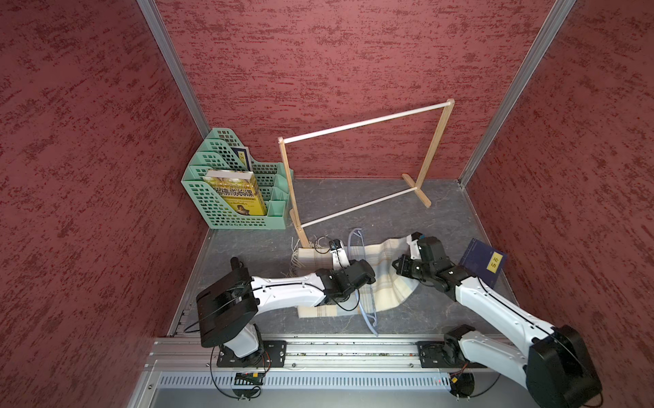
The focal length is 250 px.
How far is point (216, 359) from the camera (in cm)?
74.1
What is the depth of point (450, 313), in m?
0.839
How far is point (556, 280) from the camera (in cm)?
75.3
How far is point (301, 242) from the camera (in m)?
0.993
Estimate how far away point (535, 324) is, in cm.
45.3
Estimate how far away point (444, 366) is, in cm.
73.4
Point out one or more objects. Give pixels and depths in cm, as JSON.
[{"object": "green plastic file organizer", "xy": [231, 190], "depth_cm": 90.1}, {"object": "dark book in organizer", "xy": [243, 152], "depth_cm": 110.3}, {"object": "wooden clothes rack", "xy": [417, 185], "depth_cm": 116.2}]
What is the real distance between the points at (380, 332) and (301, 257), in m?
0.372
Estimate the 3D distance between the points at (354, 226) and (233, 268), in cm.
49.6
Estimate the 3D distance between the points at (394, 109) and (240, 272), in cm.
82.3
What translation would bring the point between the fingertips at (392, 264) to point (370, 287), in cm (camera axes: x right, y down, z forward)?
-7.4, 8.4, 1.3
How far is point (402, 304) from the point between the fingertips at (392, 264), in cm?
13.6
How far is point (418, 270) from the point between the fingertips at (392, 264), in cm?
14.3
